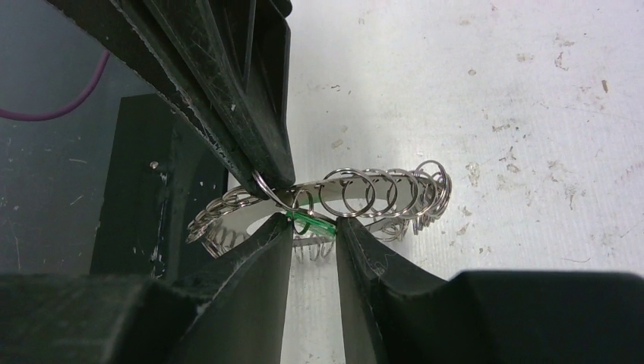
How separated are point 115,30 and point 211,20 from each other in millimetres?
30

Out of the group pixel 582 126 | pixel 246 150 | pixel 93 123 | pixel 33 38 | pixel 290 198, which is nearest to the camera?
pixel 246 150

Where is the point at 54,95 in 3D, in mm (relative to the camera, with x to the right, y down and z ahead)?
(-323, -104, 396)

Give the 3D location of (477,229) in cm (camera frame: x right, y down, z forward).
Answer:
(12.9, 3.9, 26.9)

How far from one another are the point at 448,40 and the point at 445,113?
81mm

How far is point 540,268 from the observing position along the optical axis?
0.25 m

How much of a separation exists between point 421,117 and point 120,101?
332 millimetres

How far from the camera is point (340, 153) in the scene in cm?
31.0

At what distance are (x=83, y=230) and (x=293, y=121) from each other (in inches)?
9.53

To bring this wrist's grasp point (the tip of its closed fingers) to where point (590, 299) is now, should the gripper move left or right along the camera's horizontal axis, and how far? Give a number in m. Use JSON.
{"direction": "right", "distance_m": 0.030}

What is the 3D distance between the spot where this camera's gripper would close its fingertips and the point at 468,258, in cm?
17.3

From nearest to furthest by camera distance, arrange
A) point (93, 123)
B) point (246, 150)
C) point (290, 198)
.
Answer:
1. point (246, 150)
2. point (290, 198)
3. point (93, 123)

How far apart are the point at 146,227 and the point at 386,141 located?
247 millimetres

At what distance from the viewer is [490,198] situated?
27.4 cm

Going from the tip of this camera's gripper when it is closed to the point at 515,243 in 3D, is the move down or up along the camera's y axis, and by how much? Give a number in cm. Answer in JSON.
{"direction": "down", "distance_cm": 3.2}

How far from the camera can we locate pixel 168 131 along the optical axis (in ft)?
1.15

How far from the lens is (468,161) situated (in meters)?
0.29

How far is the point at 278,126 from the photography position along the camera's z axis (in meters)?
0.13

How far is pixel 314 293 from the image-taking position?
0.28 meters

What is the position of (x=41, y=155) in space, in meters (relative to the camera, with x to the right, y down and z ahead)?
(-0.319, -0.029, 0.374)

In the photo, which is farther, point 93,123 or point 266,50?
point 93,123

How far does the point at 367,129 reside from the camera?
31.3 cm

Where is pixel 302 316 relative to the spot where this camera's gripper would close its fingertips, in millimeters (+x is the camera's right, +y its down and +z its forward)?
(-11, 94, 124)

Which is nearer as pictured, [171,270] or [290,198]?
[290,198]

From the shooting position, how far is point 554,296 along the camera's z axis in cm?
3.3

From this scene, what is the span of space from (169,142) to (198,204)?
0.08m
